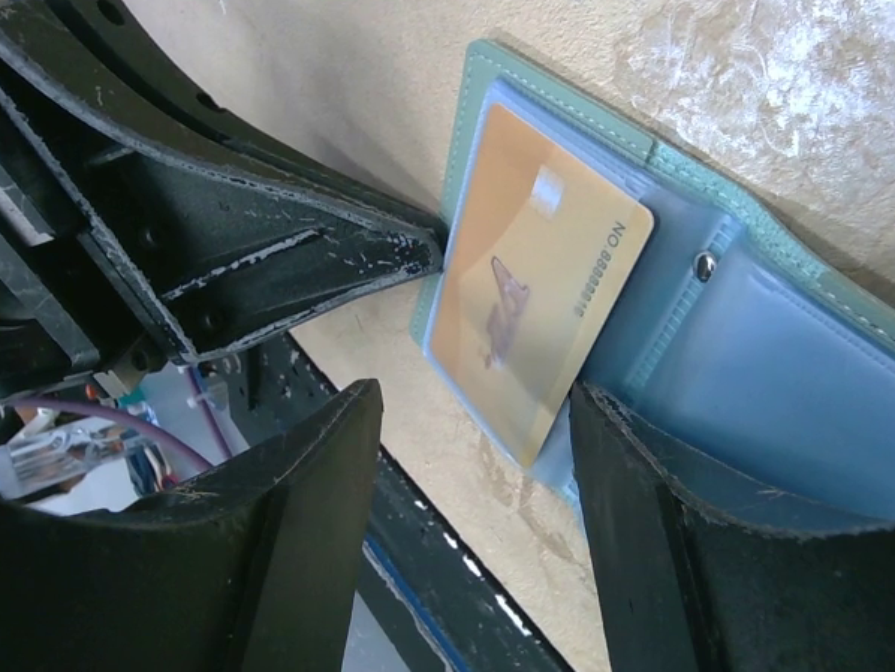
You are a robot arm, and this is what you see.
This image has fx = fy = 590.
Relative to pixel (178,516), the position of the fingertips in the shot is higher.
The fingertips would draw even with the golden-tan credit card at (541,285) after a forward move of 1.9 centimeters.
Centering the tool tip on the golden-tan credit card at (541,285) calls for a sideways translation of 1.7 centimeters right.
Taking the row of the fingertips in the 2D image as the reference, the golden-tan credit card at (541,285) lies above it.
